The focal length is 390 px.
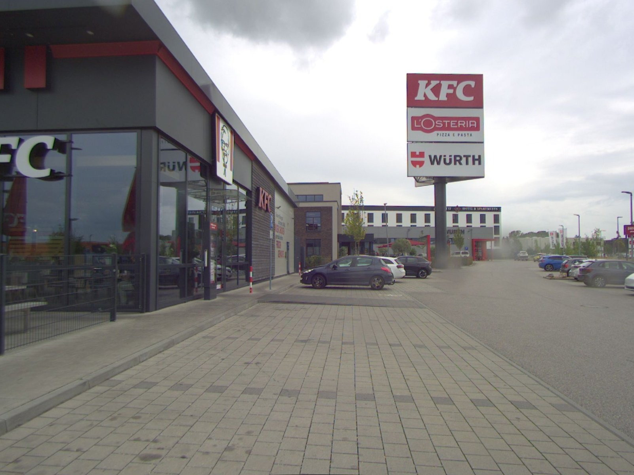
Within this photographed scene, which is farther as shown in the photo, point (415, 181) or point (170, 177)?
point (415, 181)

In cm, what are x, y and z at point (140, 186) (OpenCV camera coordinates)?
(-403, -113, 894)

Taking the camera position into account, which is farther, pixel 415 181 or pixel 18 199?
pixel 415 181

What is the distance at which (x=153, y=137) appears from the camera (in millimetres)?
9077

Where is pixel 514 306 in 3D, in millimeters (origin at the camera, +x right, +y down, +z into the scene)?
(5771, 1929, 11349)

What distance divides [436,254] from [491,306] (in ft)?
103

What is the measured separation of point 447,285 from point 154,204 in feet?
45.0

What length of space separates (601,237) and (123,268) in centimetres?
6839

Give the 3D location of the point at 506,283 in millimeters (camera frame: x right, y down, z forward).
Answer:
(9984, 2315, 20517)

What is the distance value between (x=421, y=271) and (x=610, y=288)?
11022 millimetres

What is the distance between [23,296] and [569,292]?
19.6 m

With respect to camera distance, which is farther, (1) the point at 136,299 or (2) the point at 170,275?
(2) the point at 170,275

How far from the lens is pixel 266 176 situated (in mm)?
21511

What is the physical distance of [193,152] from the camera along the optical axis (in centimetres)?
1149

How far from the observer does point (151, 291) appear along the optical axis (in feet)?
29.4

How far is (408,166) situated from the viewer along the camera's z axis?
40206 millimetres

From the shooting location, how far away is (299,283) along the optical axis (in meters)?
18.5

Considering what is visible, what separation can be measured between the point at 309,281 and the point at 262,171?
20.6ft

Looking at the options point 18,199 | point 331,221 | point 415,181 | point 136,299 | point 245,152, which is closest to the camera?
point 136,299

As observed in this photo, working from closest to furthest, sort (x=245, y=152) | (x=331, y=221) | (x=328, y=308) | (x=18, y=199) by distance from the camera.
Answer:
1. (x=328, y=308)
2. (x=18, y=199)
3. (x=245, y=152)
4. (x=331, y=221)

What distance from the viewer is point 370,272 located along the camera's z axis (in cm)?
1745

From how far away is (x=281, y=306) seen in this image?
10281mm

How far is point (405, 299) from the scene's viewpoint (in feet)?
40.5
